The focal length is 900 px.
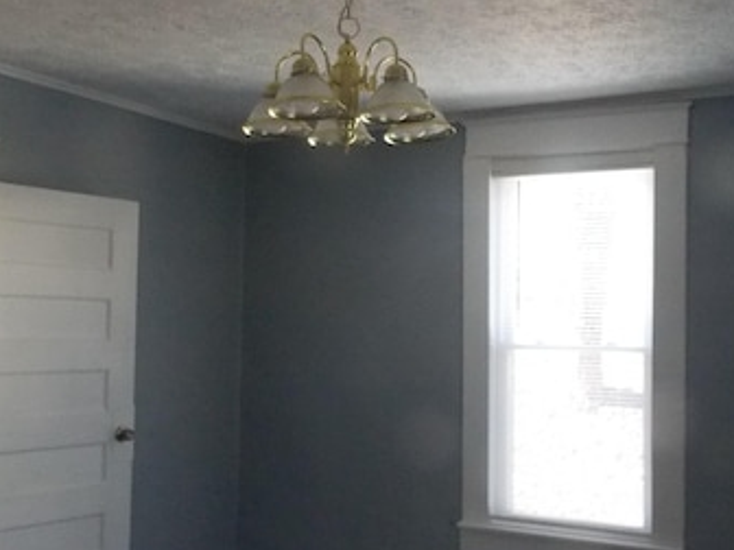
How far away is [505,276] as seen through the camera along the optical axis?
424cm

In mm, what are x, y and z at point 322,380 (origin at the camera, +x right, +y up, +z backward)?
(-228, -549, -4677)

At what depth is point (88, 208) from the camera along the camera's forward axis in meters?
3.90

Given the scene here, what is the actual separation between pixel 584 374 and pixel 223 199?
2.11 metres

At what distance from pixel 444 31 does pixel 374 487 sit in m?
2.37

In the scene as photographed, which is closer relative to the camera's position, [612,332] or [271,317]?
[612,332]

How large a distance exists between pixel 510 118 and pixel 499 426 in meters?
1.44

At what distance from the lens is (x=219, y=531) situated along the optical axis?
479cm

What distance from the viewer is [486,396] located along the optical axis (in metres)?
4.19

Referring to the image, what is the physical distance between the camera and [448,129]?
8.00 ft

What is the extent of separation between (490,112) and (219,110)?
1.29 metres

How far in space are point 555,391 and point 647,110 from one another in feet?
4.32

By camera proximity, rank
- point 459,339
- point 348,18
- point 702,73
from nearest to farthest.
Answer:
point 348,18 → point 702,73 → point 459,339

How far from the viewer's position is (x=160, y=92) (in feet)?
13.4

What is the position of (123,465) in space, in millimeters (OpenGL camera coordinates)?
(-1073, -847, -4044)

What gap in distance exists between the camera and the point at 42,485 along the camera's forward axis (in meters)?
3.71

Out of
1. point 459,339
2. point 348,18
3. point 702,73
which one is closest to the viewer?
point 348,18

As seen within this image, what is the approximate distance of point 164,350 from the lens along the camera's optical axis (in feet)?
14.6

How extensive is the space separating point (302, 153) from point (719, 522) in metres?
2.71

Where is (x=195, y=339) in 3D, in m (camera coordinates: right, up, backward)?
(-0.87, -0.33, -4.65)

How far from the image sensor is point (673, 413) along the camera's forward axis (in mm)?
3755

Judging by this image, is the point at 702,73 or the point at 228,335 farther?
the point at 228,335

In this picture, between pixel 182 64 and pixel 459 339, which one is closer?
pixel 182 64
